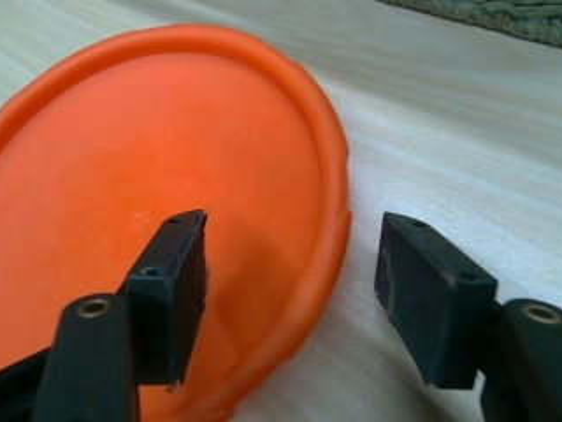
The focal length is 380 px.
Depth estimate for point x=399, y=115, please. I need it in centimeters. 13.5
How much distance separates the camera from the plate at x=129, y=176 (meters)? 0.143
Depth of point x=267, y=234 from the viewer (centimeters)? 12.0
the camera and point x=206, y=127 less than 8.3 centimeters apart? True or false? False.
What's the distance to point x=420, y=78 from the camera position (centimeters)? 13.9
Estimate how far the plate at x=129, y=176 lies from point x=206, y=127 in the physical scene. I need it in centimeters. 3.5
